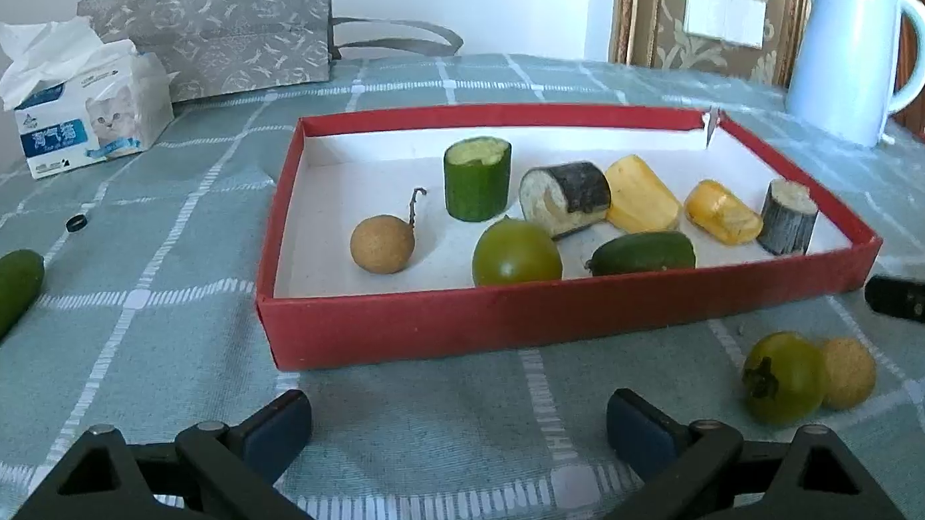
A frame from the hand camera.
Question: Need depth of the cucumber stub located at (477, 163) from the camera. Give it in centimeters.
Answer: 23.4 cm

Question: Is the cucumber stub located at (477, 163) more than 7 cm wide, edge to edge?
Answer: no

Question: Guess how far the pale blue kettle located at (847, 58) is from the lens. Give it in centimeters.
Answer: 45.0 cm

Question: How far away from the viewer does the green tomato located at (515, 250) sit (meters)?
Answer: 0.185 m

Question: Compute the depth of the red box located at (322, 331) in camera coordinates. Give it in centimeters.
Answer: 16.4 cm

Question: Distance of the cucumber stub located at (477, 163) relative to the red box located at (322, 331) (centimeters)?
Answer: 11.5 cm

